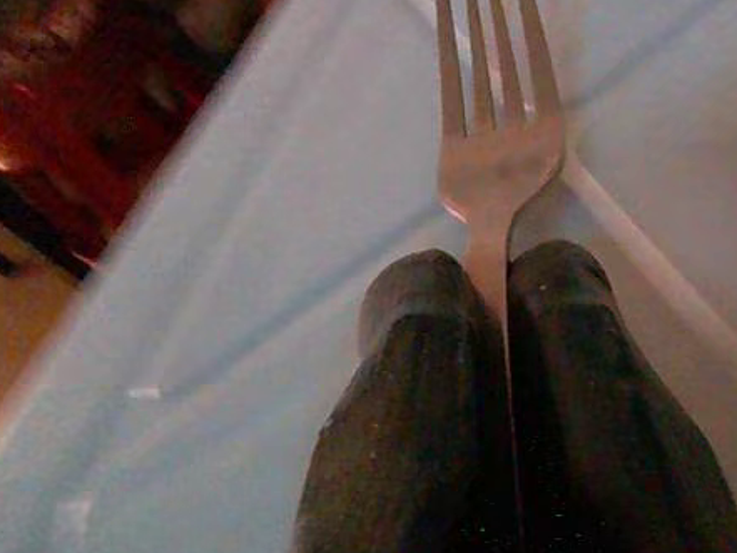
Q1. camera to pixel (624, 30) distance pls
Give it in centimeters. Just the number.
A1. 13.2

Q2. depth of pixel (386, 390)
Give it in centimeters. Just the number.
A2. 6.6

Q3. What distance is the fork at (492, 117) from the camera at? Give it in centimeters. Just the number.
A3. 12.2

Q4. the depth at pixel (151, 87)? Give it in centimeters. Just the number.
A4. 92.0

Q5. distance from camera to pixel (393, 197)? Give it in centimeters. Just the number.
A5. 13.5

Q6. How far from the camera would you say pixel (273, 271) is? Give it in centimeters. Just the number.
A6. 13.4

